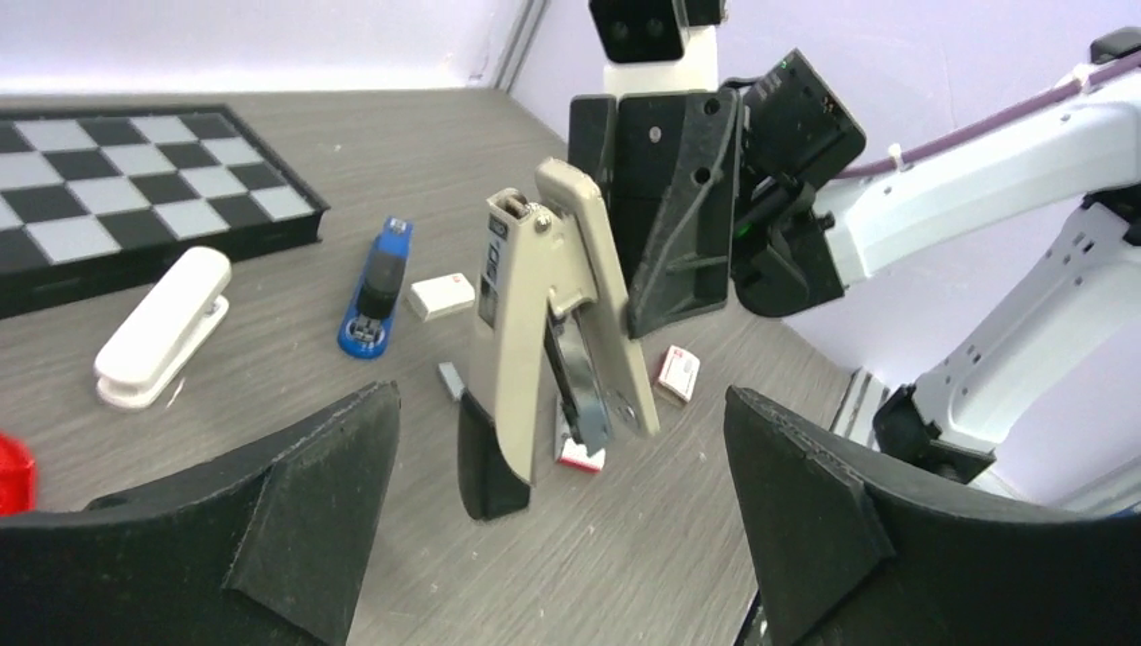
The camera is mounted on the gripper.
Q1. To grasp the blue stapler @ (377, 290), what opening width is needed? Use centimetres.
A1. 3.1

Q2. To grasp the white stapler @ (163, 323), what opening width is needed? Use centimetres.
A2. 4.7

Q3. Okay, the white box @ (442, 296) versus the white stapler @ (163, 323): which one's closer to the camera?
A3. white stapler

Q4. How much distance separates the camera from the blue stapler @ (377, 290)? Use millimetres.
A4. 415

